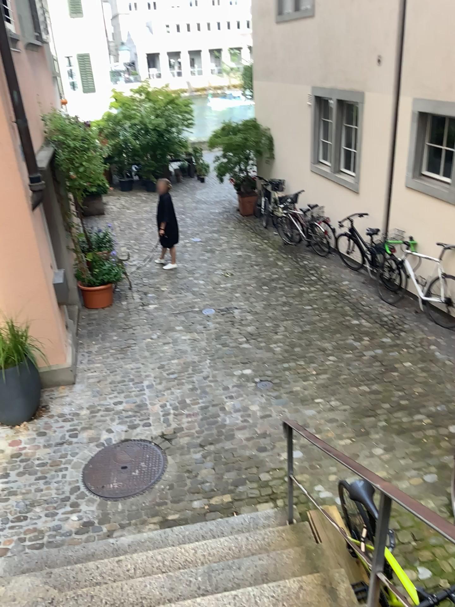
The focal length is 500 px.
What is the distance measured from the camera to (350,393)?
498 cm

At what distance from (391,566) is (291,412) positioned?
2.79 metres

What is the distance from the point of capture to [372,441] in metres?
4.34

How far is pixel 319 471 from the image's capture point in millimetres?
4152

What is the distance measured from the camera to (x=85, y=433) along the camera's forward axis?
188 inches

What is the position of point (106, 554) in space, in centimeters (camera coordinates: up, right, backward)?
(-176, -82, -343)

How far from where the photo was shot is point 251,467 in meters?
4.28

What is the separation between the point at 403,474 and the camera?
13.3 ft

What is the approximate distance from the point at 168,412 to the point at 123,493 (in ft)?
3.19

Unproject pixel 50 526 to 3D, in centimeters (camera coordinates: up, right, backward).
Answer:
(-171, -132, -376)

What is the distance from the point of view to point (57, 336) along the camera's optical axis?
4.79m

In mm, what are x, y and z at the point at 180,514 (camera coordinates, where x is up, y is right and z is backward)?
(-1668, -356, -3865)

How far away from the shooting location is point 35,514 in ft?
12.7

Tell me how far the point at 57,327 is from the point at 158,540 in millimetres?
2198

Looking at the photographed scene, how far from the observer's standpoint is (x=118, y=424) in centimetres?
486

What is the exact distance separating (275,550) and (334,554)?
1.19ft
